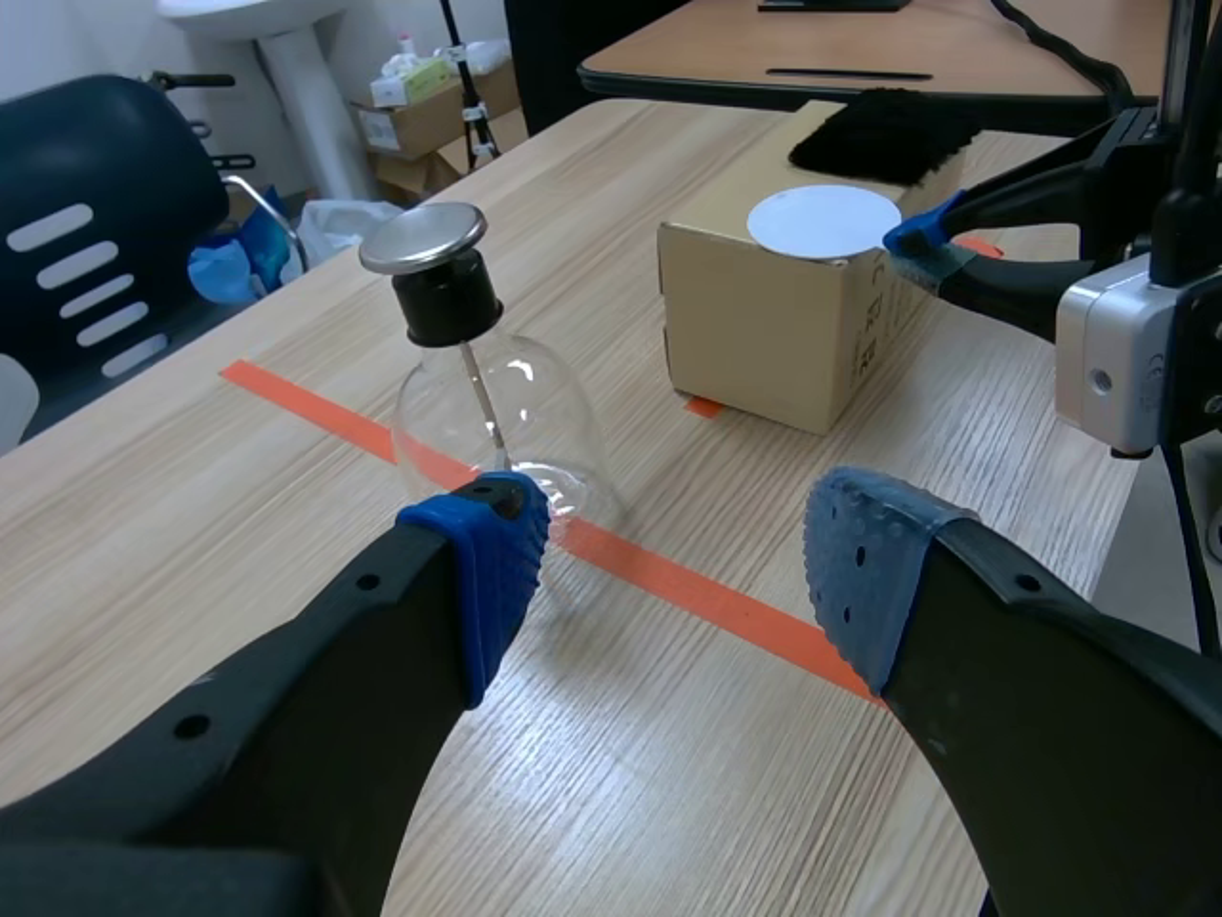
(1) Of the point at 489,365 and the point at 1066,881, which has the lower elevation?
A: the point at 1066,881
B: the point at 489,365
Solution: B
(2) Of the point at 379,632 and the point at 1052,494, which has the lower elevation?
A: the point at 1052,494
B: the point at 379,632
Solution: A
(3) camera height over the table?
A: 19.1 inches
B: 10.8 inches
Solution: B
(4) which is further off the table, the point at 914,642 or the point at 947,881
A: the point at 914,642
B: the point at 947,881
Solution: A
